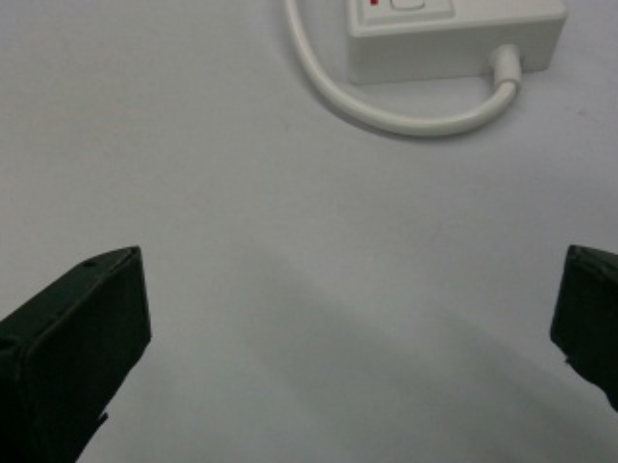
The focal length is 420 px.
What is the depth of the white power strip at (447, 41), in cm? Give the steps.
Physical size ≈ 8.5 cm
Opposite edges: (350, 41), (557, 41)
Apparent size = 557 − 350 = 207 px
Distance = focal length × physical size ÷ apparent size = 420 × 8.5 ÷ 207 = 17.2 cm
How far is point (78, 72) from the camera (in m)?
0.220
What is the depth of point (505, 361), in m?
0.119
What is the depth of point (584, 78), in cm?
17.8
